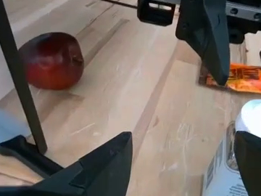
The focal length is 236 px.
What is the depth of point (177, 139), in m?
0.265
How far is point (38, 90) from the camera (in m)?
0.292
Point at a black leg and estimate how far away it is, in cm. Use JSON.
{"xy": [14, 64], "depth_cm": 15.9}
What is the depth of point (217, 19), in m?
0.164
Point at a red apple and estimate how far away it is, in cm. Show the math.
Location: (54, 62)
Endpoints: (45, 33), (60, 89)
Size in the image = √((60 − 45)² + (89 − 33)²) = 58 px
Real size ≈ 6.6 cm
Depth = focal length × real size ÷ size in the image = 236 × 6.6 ÷ 58 = 26.9 cm
